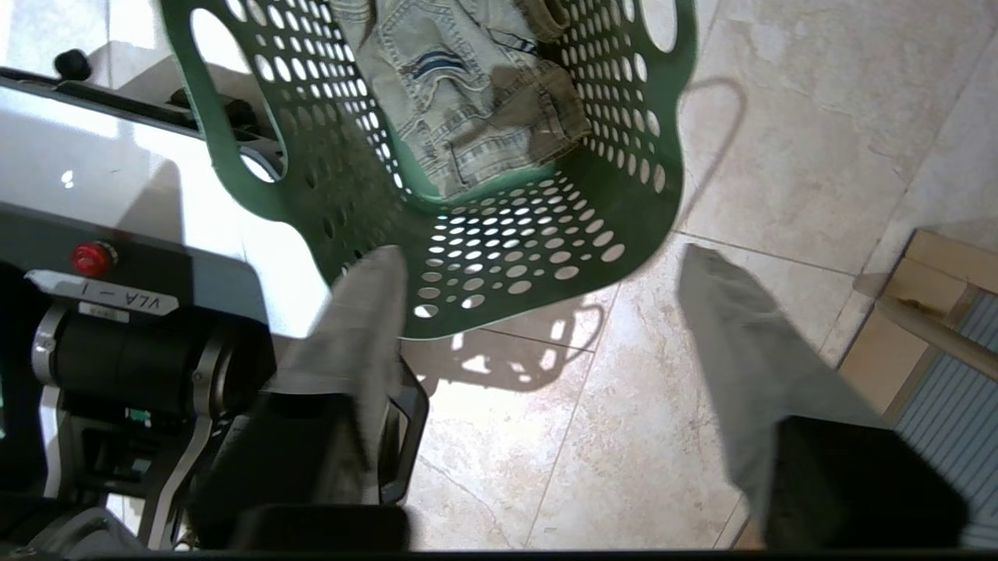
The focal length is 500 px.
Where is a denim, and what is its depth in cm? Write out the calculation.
Location: (479, 102)
Edge pixels: (379, 103), (558, 38)
Apparent size = √((558 − 379)² + (103 − 38)²) = 190 px
True size ≈ 22.8 cm
Distance from the camera = focal length × true size / apparent size = 500 × 22.8 / 190 = 60.0 cm
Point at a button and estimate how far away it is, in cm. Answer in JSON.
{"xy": [95, 255], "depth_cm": 40.8}
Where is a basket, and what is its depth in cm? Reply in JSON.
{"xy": [514, 248], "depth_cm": 48.3}
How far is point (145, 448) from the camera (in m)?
0.530
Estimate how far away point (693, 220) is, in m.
0.695
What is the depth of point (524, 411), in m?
0.817
